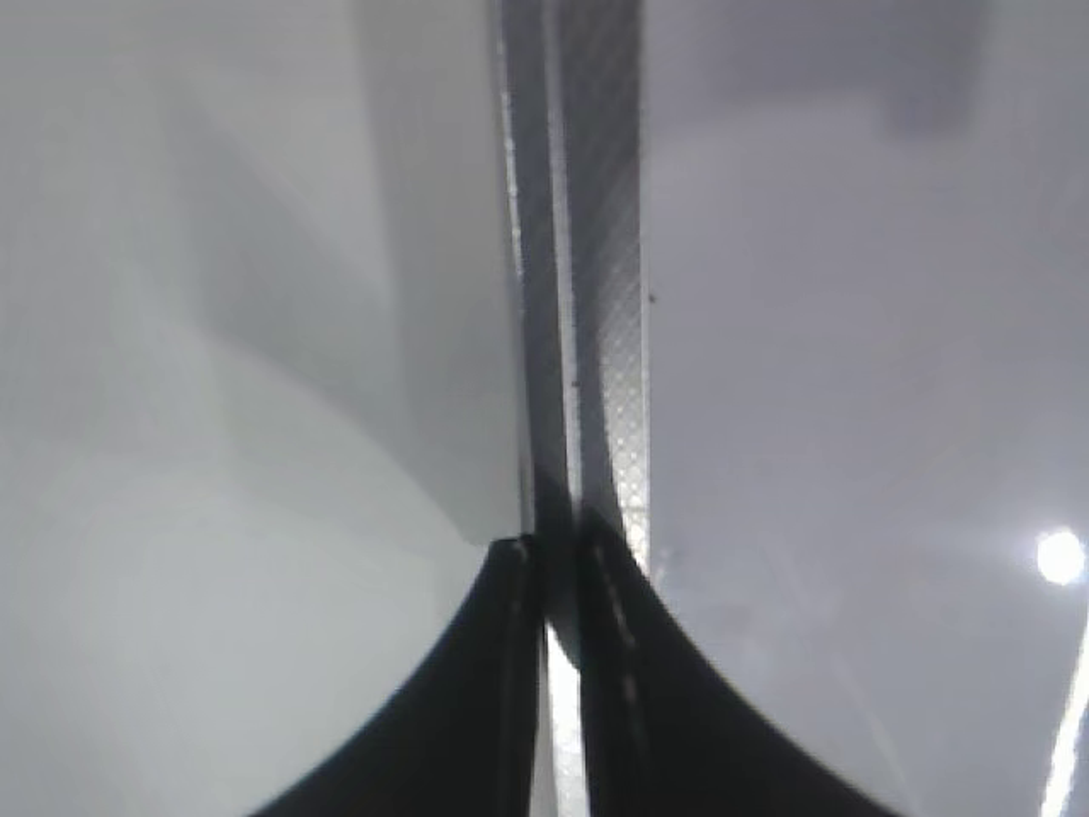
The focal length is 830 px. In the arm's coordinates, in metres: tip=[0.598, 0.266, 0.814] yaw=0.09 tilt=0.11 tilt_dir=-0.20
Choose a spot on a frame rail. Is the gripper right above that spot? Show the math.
Frame rail: at (596, 256)
Going straight down, the gripper lands at: (544, 522)
Error right in the image: about 0.007 m
Error up in the image: about 0.048 m
Image right, in the arm's axes = (cos(yaw), sin(yaw)) = (cos(0.09), sin(0.09)) = (0.996, 0.090)
Image up, in the arm's axes = (-sin(yaw), cos(yaw)) = (-0.090, 0.996)
Move = error right * image right + error up * image up = 0.007 * (0.996, 0.090) + 0.048 * (-0.090, 0.996) = (0.003, 0.048) m
Target = tip + move = (0.598, 0.266) + (0.003, 0.048) = (0.601, 0.314) m
Distance to move = sqrt(0.003^2 + 0.048^2) = 0.048 m
Lined up (within 0.02 m)? 0.048 >= 0.02, so no
